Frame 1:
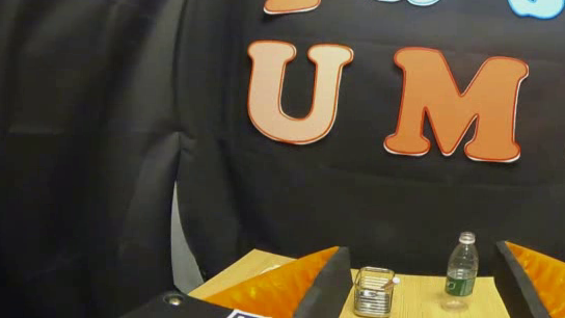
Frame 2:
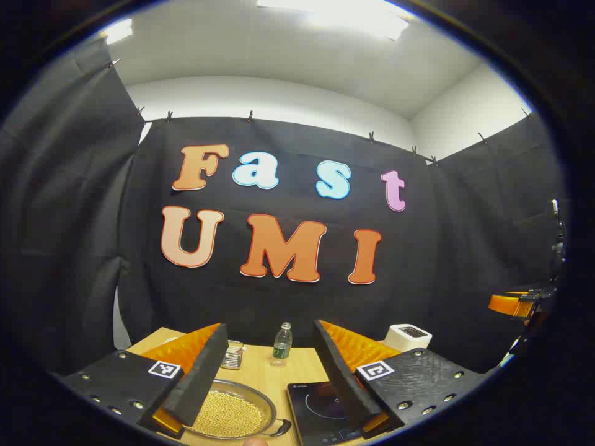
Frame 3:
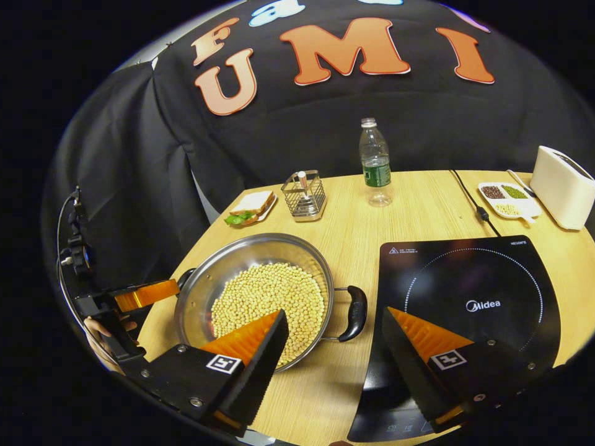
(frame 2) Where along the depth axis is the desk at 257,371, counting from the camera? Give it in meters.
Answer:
0.473 m
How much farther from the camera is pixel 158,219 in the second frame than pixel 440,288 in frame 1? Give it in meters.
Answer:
0.125 m
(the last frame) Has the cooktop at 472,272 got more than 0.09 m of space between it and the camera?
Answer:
yes
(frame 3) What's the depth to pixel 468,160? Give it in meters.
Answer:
0.442 m
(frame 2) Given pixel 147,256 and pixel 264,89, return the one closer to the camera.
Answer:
pixel 147,256
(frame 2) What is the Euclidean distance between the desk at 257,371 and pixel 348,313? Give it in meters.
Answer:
0.554 m
